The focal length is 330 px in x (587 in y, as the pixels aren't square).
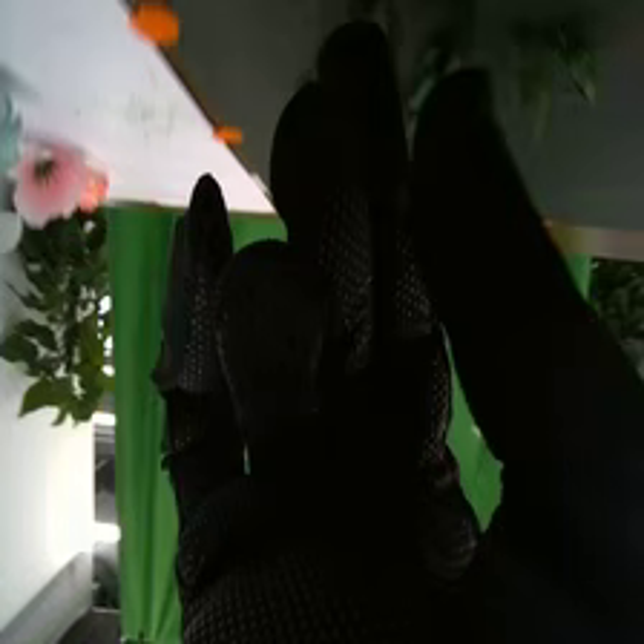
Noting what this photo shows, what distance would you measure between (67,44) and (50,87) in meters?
0.048

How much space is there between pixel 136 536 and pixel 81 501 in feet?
7.329

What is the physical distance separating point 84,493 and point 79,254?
54.85 inches

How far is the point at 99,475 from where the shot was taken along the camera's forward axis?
3343mm

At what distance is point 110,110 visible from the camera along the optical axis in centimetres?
19.9

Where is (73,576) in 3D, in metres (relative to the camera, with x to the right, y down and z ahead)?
(-2.332, 1.340, 2.981)

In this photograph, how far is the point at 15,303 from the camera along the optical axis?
90.77 inches

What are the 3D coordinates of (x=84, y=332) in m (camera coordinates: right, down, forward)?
(-1.959, 0.058, 2.624)

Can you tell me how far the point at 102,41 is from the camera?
14.5cm

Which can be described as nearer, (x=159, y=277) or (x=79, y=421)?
(x=159, y=277)

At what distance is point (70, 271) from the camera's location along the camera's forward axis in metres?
2.478

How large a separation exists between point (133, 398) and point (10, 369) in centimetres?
173.7

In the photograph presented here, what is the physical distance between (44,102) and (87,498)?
12.327 ft

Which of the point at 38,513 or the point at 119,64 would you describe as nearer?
the point at 119,64

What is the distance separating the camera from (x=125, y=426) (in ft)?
4.576

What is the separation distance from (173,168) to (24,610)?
356.0 cm

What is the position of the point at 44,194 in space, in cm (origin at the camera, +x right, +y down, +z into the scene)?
(-21.6, -5.4, 24.8)

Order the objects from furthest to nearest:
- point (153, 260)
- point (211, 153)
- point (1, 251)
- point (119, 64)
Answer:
point (1, 251), point (153, 260), point (211, 153), point (119, 64)

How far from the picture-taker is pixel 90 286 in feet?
8.505

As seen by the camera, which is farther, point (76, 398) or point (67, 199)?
point (76, 398)

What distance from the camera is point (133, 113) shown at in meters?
0.199

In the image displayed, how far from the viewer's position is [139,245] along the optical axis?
1370 mm

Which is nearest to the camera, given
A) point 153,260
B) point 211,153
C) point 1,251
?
point 211,153
